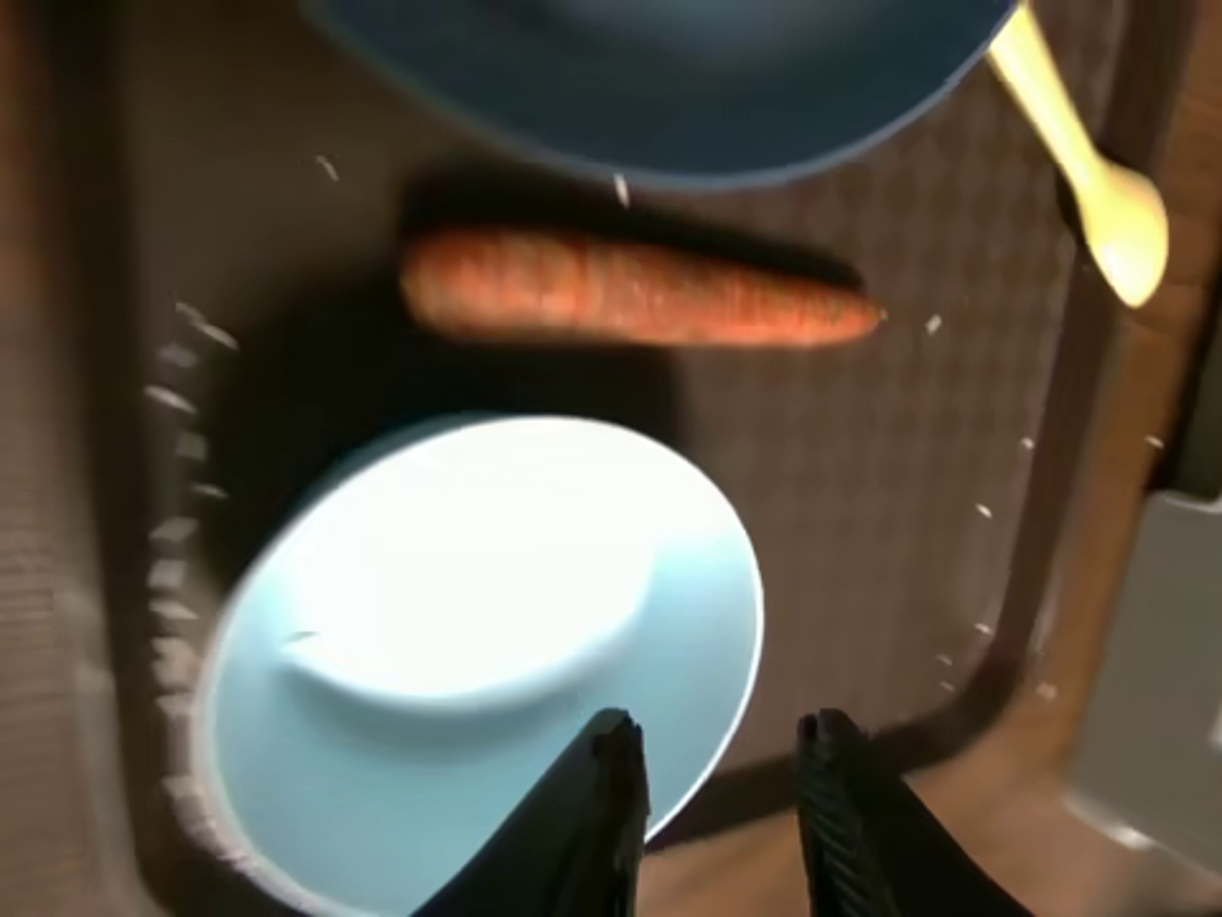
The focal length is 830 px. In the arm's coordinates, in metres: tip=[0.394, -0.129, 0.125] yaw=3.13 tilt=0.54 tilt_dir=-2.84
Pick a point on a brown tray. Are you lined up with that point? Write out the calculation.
Brown tray: at (255, 166)
Where the gripper would land: (455, 467)
Error right in the picture: about -0.033 m
Error up in the picture: about 0.067 m
Picture right, in the arm's axes = (cos(yaw), sin(yaw)) = (cos(3.13), sin(3.13)) = (-1.000, 0.012)
Picture up, in the arm's axes = (-sin(yaw), cos(yaw)) = (-0.012, -1.000)
Move = error right * picture right + error up * picture up = -0.033 * (-1.000, 0.012) + 0.067 * (-0.012, -1.000) = (0.032, -0.067) m
New position = tip + move = (0.394, -0.129) + (0.032, -0.067) = (0.426, -0.196) m
Length of the move = sqrt(0.032^2 + (-0.067)^2) = 0.074 m
Lined up (within 0.02 m)? 0.074 >= 0.02, so no
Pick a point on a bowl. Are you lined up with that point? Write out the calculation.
Bowl: at (505, 587)
Where the gripper would land: (455, 467)
Error right in the picture: about 0.011 m
Error up in the picture: about -0.036 m
Picture right, in the arm's axes = (cos(yaw), sin(yaw)) = (cos(3.13), sin(3.13)) = (-1.000, 0.012)
Picture up, in the arm's axes = (-sin(yaw), cos(yaw)) = (-0.012, -1.000)
Move = error right * picture right + error up * picture up = 0.011 * (-1.000, 0.012) + (-0.036) * (-0.012, -1.000) = (-0.011, 0.036) m
New position = tip + move = (0.394, -0.129) + (-0.011, 0.036) = (0.383, -0.093) m
Length of the move = sqrt((-0.011)^2 + 0.036^2) = 0.038 m
Lined up (within 0.02 m)? 0.038 >= 0.02, so no
